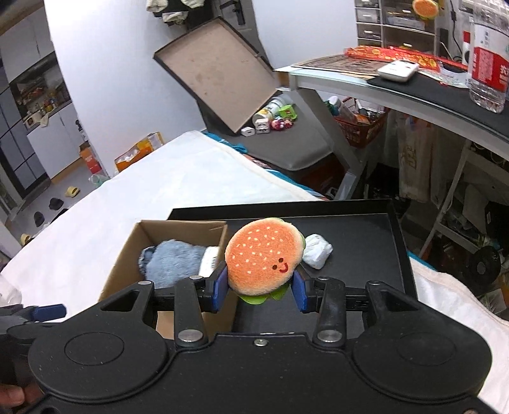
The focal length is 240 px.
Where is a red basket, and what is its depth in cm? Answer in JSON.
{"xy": [359, 135], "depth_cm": 51.9}
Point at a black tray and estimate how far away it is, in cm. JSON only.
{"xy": [363, 230], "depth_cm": 33.9}
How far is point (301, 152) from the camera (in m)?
0.577
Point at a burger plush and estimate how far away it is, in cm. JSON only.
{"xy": [264, 253], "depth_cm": 11.9}
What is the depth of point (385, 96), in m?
0.239
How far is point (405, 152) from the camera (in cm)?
50.5
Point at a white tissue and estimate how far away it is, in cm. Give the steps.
Location: (317, 250)
Edges: (307, 263), (323, 237)
Size in pixels = sqrt((323 - 307)**2 + (263 - 237)**2) = 31 px
Physical size ~ 4.2 cm
Depth = focal length * physical size / size in pixels = 240 * 4.2 / 31 = 32.5 cm
